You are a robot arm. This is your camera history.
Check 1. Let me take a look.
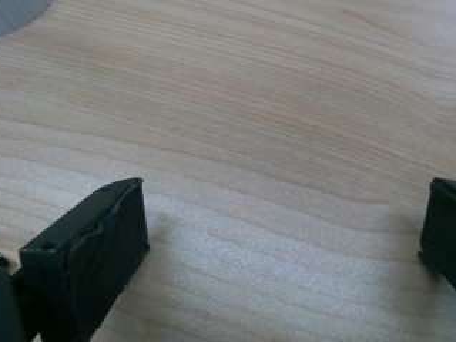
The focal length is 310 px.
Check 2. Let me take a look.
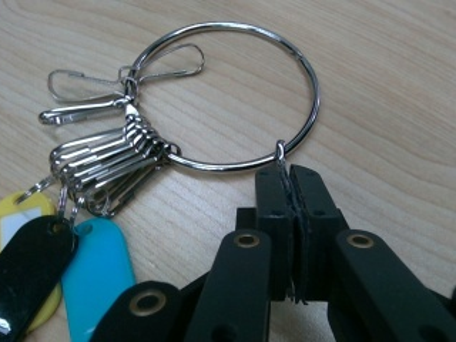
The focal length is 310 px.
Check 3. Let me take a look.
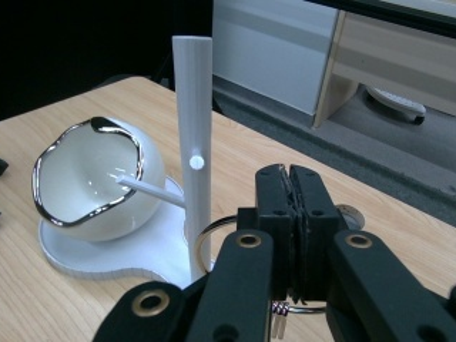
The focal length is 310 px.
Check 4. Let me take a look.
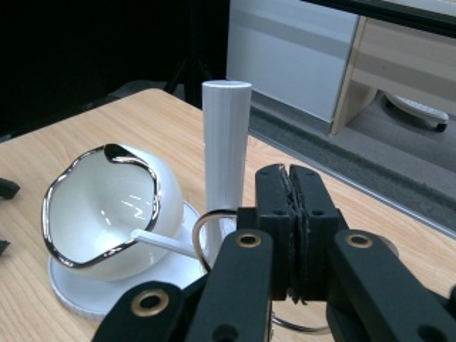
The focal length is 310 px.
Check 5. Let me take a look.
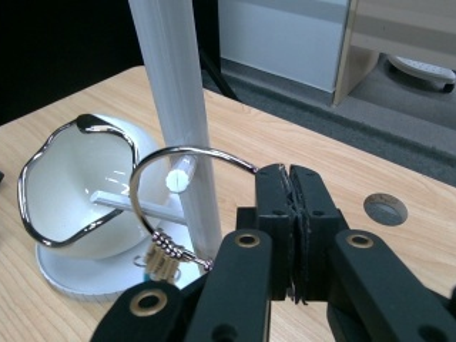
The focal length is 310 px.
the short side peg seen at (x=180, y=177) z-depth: 94 mm
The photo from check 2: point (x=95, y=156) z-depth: 124 mm
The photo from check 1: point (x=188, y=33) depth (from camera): 146 mm
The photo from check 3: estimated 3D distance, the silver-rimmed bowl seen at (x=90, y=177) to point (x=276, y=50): 1430 mm
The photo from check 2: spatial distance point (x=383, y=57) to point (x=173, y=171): 116 mm
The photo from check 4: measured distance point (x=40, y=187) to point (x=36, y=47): 962 mm
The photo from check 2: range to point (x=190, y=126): 135 mm
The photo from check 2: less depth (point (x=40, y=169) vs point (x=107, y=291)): Point (x=107, y=291)
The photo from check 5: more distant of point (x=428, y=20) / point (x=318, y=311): Point (x=428, y=20)
